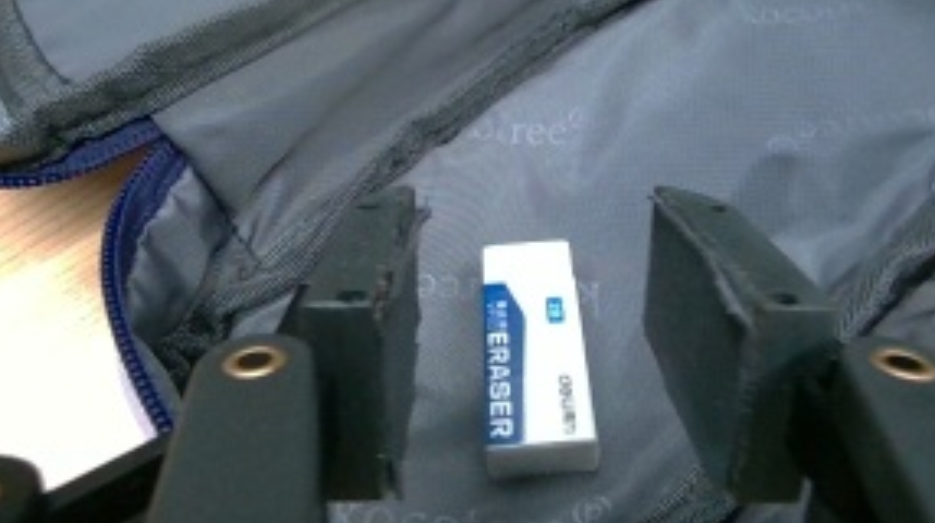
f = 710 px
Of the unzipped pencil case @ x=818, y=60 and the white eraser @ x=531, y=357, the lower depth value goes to the white eraser.
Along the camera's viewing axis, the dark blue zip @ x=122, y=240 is 12.0 centimeters out.
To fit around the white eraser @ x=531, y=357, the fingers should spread 1.7 centimeters.
